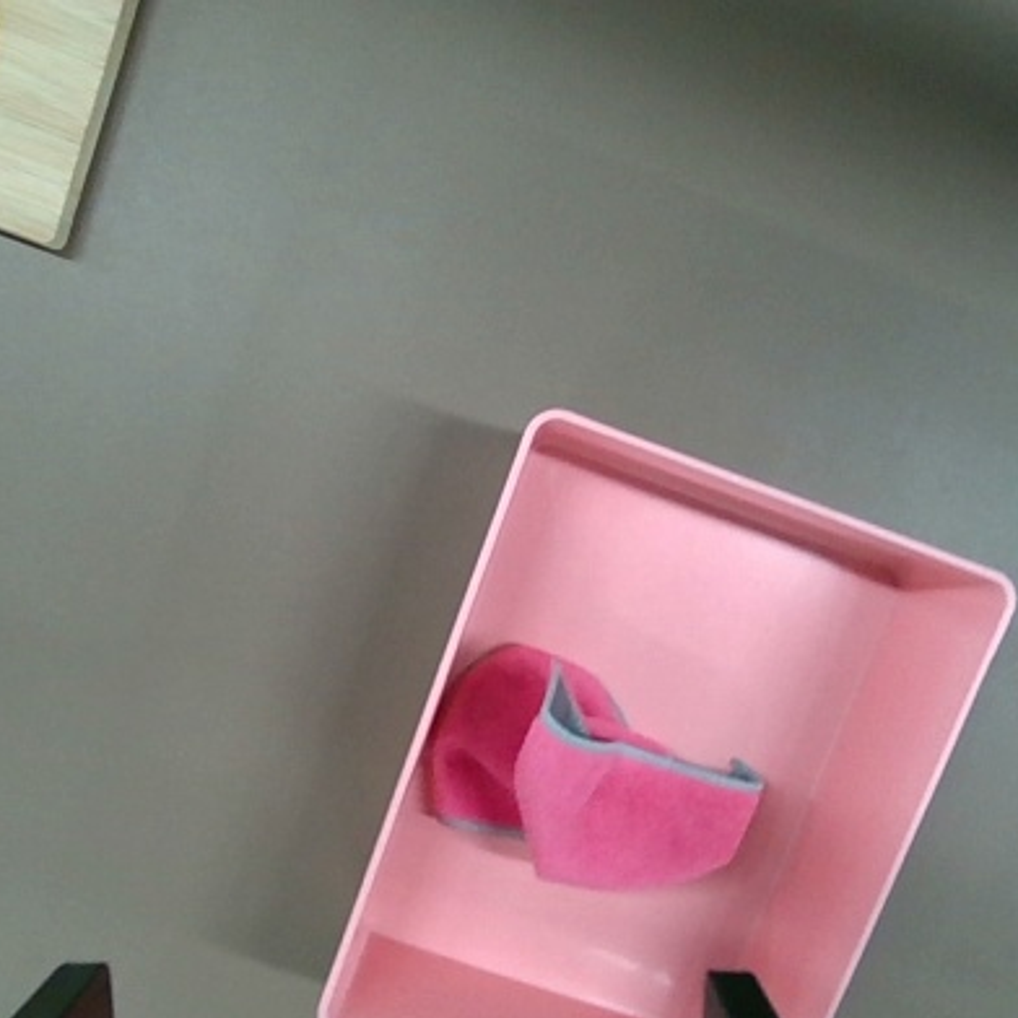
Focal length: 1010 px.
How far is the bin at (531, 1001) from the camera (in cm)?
52.0
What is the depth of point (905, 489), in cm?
55.2
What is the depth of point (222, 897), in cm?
58.3
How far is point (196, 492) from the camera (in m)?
0.55
